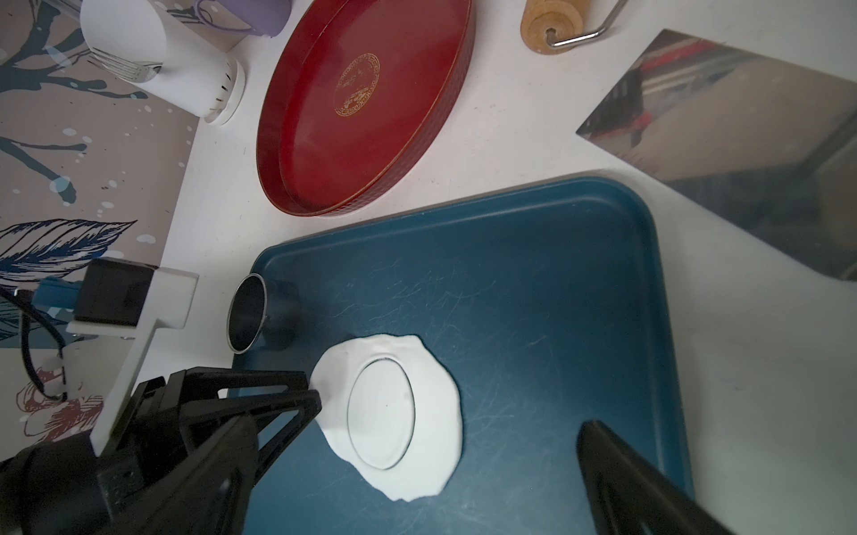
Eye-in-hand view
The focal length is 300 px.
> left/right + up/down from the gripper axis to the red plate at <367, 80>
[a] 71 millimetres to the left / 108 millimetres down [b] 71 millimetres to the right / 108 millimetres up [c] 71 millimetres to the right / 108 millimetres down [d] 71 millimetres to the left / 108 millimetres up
[d] 71 millimetres to the left / 108 millimetres up
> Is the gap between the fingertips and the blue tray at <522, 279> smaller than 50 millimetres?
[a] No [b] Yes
[a] No
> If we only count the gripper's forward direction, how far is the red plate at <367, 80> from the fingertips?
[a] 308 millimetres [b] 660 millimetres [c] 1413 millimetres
[a] 308 millimetres
